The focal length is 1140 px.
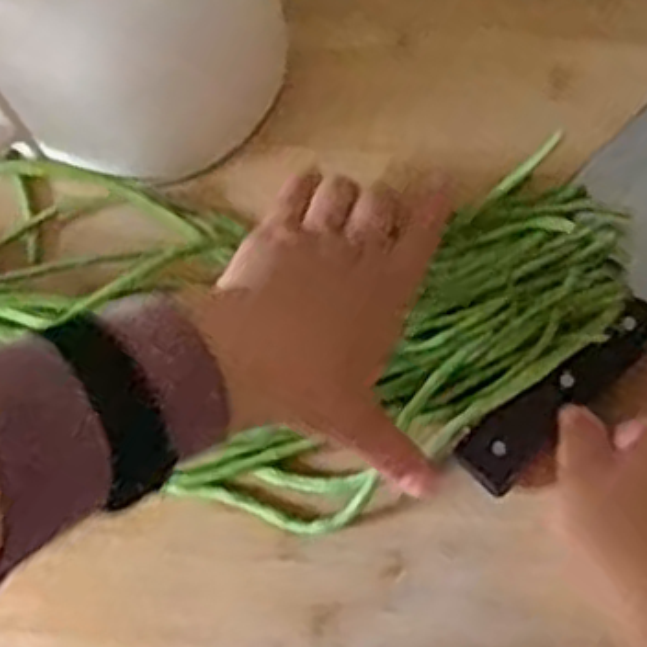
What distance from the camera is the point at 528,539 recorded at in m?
0.545

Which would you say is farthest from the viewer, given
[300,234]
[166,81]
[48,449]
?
[166,81]

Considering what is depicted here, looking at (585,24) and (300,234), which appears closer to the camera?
(300,234)

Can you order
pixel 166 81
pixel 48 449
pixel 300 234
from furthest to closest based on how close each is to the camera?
pixel 166 81, pixel 300 234, pixel 48 449

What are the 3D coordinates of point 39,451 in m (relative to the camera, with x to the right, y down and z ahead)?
(-0.092, 0.040, 0.390)

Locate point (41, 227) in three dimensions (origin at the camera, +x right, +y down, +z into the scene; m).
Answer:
(-0.143, -0.050, 0.588)

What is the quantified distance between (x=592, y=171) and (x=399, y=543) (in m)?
0.211

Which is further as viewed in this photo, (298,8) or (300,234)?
(298,8)

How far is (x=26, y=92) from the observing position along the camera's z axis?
54.0 cm

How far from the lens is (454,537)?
55.0cm

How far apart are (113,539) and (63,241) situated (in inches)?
5.80

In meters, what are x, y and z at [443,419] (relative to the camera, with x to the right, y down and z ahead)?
(0.057, 0.044, 0.541)

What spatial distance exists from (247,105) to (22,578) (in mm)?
250

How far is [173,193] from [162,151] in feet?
0.074

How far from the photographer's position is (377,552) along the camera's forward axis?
0.552 meters

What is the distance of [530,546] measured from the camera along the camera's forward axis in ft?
1.785

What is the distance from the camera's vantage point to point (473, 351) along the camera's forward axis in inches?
21.31

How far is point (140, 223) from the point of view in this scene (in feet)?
1.919

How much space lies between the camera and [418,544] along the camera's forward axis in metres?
0.551

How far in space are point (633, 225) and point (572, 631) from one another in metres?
0.196

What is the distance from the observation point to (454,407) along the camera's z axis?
54.1 cm

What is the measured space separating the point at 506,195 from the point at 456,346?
0.081 metres

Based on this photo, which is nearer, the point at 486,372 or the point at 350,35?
the point at 486,372
